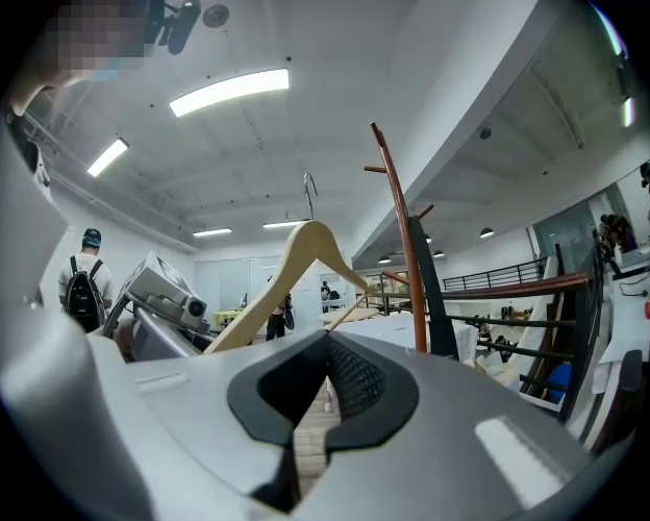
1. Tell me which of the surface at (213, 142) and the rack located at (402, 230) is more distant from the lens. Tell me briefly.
The surface at (213, 142) is the farther one.
